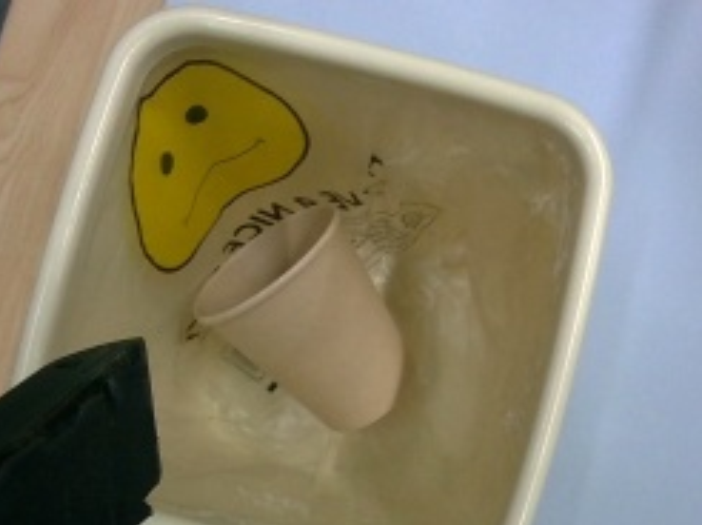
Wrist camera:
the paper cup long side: 4 in
